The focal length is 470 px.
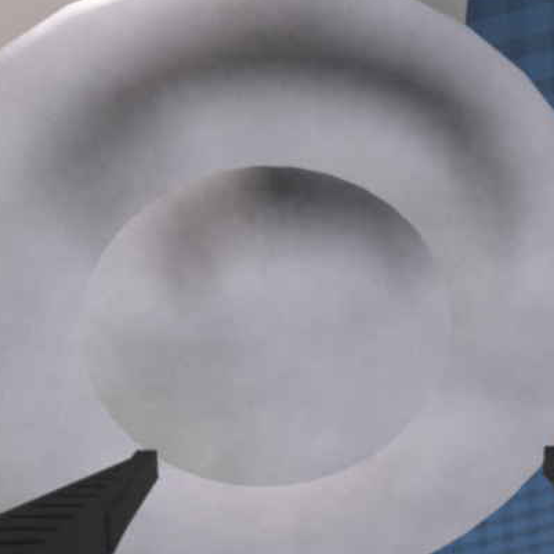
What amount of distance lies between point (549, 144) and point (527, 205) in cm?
2.0

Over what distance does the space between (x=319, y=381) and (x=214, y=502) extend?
74 mm

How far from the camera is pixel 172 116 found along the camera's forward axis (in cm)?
14.1

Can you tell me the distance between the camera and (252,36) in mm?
129

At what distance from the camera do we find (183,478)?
0.662 feet

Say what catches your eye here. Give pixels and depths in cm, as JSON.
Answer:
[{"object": "plate", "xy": [259, 274], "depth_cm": 16.8}]

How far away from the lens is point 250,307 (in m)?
0.17

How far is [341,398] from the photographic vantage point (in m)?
0.19

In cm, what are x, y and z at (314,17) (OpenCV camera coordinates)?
(1.0, -6.8, 12.6)

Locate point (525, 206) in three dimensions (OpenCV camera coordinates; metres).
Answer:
(0.082, -0.023, 0.150)

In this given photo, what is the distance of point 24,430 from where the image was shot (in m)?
0.18

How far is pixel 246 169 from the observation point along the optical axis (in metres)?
0.15

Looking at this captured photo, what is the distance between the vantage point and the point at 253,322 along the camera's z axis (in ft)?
0.57
